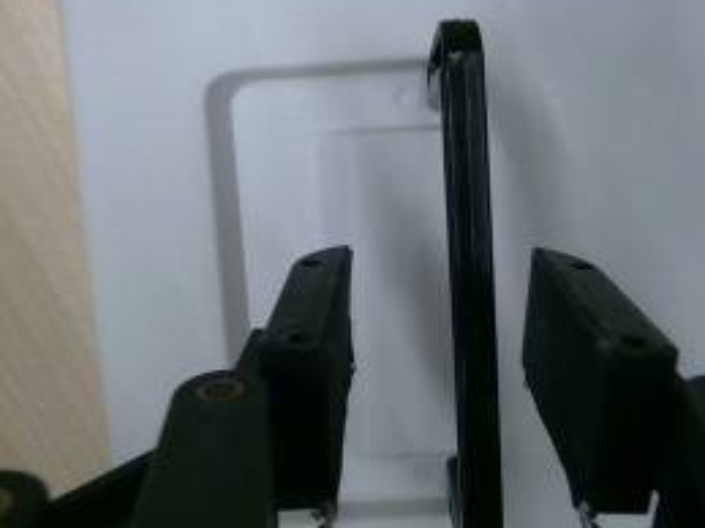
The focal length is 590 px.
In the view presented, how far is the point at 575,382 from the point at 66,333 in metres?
0.148

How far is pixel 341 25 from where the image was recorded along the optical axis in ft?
0.515

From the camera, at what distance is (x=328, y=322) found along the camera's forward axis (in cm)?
8.1

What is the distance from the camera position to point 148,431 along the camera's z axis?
0.582ft

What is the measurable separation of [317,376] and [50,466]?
14.4 cm

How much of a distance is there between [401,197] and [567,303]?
0.276 ft

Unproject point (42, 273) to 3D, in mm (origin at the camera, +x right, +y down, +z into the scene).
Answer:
(-88, 3, 173)

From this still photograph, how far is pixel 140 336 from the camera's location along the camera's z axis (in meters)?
0.174

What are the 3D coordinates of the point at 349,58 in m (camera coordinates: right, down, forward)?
(-0.001, -0.055, 0.158)

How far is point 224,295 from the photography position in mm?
170

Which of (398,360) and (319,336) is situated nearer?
(319,336)

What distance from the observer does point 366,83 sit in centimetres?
15.8

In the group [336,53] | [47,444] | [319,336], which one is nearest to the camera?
[319,336]

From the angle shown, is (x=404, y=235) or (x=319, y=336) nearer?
(x=319, y=336)

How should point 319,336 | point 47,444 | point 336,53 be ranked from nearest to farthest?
point 319,336 < point 336,53 < point 47,444

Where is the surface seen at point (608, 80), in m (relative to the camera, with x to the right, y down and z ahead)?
(0.070, -0.050, 0.158)

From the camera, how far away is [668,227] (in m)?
0.163

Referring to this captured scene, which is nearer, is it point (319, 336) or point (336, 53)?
point (319, 336)

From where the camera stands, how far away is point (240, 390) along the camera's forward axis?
71 millimetres

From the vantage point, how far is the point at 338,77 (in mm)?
158

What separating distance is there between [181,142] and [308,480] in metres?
0.115

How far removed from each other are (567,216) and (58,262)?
5.70 inches

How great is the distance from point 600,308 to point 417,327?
0.089m
